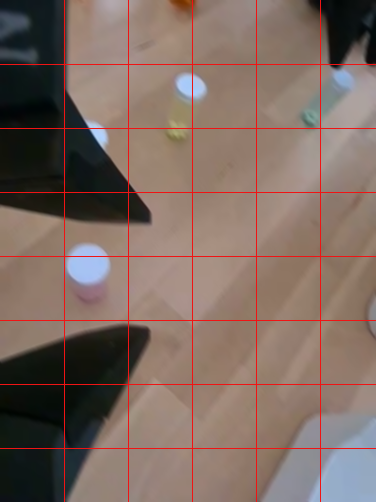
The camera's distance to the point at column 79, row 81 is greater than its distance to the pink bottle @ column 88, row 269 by 4.7 inches.
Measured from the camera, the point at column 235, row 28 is 16.3 inches away.
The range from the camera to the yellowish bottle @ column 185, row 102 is 11.2 inches.
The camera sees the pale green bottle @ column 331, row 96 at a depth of 13.8 inches.
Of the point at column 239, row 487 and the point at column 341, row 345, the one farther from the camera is the point at column 341, row 345.
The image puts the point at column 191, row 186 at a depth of 12.6 inches.
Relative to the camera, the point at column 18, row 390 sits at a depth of 2.8 inches.
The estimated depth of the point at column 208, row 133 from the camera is 13.7 inches.
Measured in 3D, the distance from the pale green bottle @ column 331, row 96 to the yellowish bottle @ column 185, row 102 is 6.8 inches.
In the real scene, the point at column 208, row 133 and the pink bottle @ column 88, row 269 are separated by 8.2 inches, point to point.
